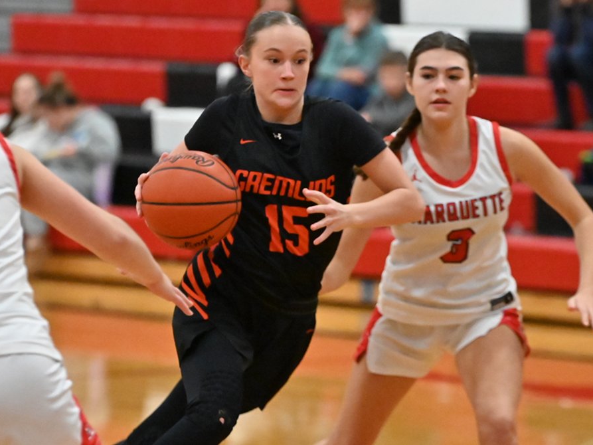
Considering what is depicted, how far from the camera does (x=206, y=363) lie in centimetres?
596

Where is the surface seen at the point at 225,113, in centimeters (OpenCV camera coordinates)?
(-24, -36, 641)

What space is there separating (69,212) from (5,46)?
16314 mm

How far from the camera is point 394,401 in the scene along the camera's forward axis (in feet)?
23.4

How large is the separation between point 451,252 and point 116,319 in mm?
7538

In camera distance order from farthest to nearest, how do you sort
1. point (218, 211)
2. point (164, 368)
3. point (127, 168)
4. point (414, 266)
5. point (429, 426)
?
1. point (127, 168)
2. point (164, 368)
3. point (429, 426)
4. point (414, 266)
5. point (218, 211)

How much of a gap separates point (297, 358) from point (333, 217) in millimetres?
907

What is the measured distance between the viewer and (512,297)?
23.4 feet

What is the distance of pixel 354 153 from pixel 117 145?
1023 cm

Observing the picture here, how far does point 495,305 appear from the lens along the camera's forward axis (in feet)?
23.0

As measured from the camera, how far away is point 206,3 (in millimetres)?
19951

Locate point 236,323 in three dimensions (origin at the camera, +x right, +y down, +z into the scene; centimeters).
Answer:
(-19, 33, 624)

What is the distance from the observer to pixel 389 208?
6.04 meters

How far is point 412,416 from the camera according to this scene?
33.0ft

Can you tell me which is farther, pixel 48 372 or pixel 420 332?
pixel 420 332

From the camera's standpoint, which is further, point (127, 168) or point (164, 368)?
point (127, 168)

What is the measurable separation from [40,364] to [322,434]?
4.99m

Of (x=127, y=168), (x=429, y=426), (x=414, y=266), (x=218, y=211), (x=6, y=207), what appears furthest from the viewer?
(x=127, y=168)

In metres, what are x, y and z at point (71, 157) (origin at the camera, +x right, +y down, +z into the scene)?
(-1.84, -0.53, 15.72)

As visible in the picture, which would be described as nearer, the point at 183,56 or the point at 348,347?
the point at 348,347

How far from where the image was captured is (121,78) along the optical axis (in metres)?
18.8

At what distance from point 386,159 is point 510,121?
1011 centimetres

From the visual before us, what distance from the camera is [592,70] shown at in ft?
48.5
